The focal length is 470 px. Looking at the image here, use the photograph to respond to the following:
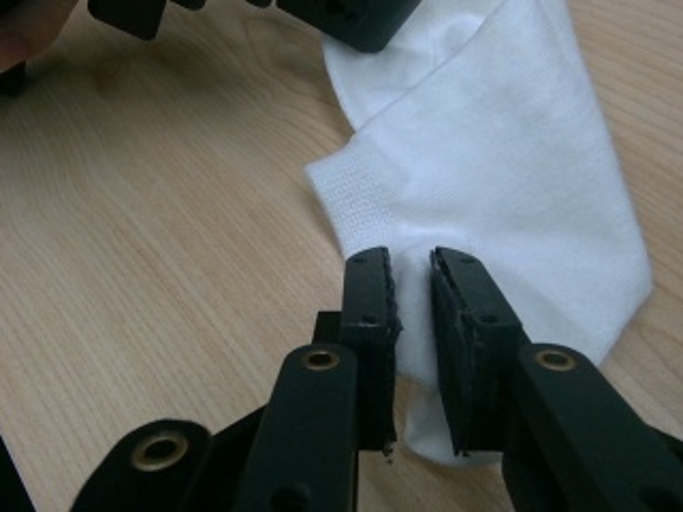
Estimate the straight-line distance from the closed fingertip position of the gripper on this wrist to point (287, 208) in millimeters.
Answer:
45

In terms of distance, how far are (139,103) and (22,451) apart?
0.364ft

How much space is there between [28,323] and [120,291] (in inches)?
1.03

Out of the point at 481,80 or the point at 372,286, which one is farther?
the point at 481,80

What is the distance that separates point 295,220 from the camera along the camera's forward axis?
13.4 cm

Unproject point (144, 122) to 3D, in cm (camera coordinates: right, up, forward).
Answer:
(-6.6, 4.5, 16.0)

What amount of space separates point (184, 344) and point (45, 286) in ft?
0.157

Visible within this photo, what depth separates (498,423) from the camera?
72 millimetres

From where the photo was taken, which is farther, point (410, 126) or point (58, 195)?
point (58, 195)

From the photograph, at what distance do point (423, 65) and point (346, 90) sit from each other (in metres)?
0.026

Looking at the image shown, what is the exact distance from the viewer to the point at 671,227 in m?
0.116

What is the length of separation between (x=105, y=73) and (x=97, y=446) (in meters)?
0.129

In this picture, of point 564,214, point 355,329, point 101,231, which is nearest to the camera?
point 355,329

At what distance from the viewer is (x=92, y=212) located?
0.480 feet

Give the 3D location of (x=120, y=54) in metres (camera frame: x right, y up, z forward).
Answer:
(-0.082, 0.075, 0.177)

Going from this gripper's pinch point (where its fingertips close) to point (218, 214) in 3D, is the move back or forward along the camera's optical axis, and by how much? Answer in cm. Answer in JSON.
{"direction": "forward", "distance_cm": 2.8}

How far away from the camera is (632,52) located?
0.142 meters

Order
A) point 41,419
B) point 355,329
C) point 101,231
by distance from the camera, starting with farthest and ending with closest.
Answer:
point 101,231
point 41,419
point 355,329

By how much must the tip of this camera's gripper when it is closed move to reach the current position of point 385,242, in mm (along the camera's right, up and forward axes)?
(-6, 10, -5)

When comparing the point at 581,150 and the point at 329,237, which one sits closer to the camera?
the point at 581,150

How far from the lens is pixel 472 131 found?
108 mm

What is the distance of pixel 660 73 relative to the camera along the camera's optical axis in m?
0.137

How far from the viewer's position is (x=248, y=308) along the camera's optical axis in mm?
125

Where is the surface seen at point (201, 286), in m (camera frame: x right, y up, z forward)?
(-0.038, -0.008, 0.130)

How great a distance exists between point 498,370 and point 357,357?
2.2cm

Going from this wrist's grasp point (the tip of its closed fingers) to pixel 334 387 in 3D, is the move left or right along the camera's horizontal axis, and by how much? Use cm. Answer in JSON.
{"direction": "left", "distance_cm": 1.7}

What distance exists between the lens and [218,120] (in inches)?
6.11
